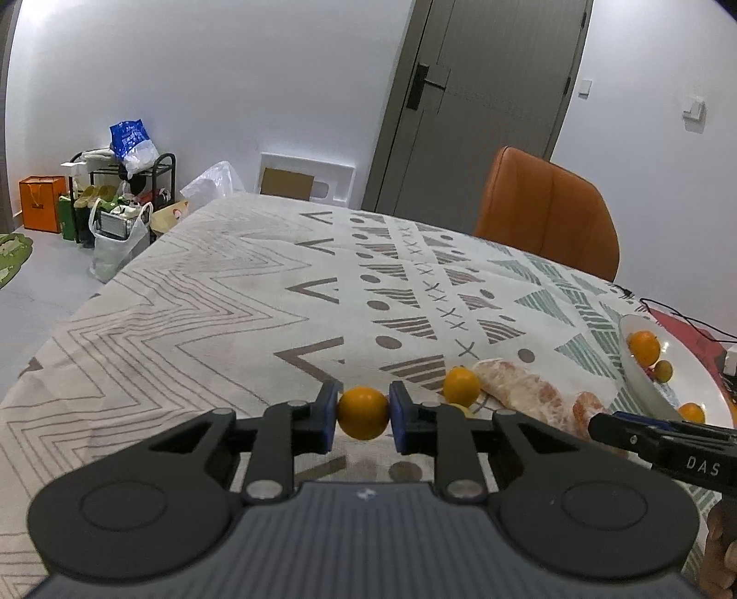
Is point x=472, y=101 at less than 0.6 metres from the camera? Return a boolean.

false

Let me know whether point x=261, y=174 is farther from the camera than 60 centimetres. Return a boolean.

true

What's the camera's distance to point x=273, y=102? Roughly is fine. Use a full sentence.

Relative to the camera, point x=273, y=102 sits at a depth of 135 centimetres.

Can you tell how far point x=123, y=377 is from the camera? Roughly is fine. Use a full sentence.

The range from the camera to point x=123, y=377 is 16 centimetres.

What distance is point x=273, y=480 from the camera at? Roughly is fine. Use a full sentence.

In camera coordinates, point x=273, y=480 has a depth of 6 centimetres.

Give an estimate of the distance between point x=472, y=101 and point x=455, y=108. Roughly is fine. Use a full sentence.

Going straight from point x=472, y=101 to point x=455, y=108 covers 10 centimetres.

